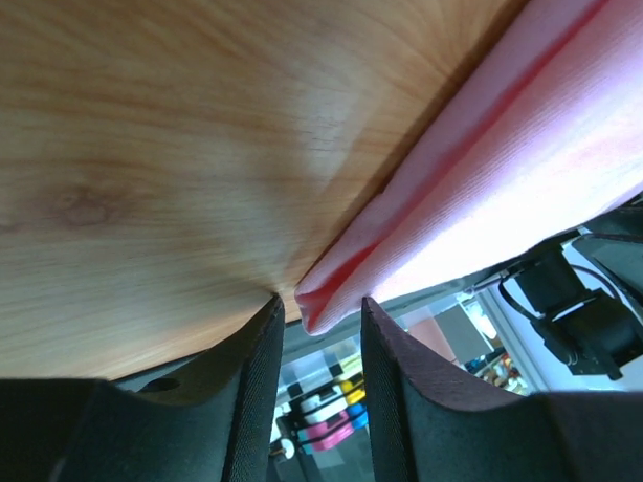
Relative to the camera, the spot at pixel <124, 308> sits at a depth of 92 mm.
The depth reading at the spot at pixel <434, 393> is 67 mm.
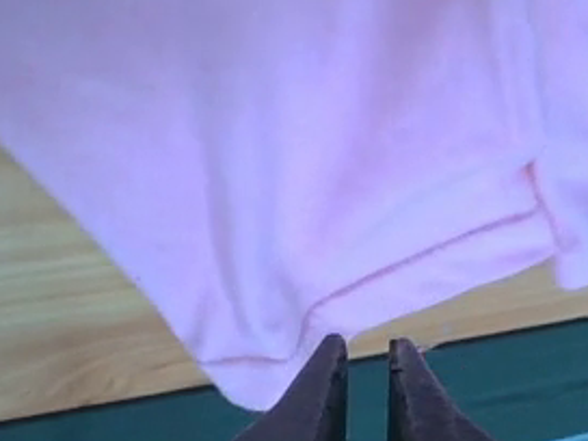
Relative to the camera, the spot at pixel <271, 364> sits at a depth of 262 mm.
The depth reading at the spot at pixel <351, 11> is 179 mm.
